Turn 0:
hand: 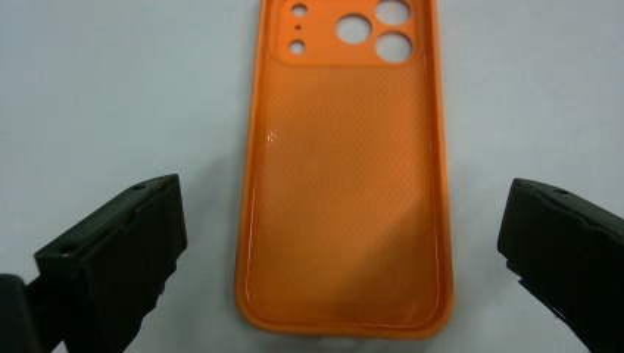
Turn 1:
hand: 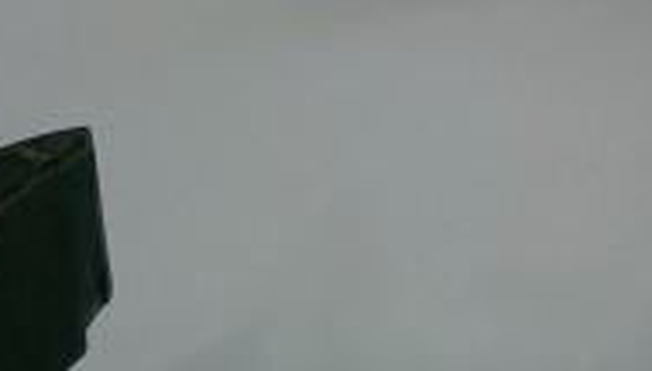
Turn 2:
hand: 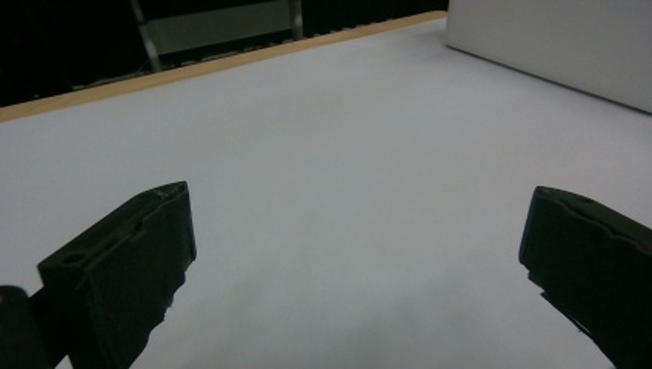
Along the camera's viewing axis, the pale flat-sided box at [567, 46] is 33.4 centimetres out.
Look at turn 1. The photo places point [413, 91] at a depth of 25.6 centimetres.
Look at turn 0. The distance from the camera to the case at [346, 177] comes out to 12.7 centimetres.
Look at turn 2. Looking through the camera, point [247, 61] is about 46.8 centimetres away.
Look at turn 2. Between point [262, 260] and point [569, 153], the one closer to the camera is point [262, 260].
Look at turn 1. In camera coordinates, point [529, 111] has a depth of 24.5 centimetres.
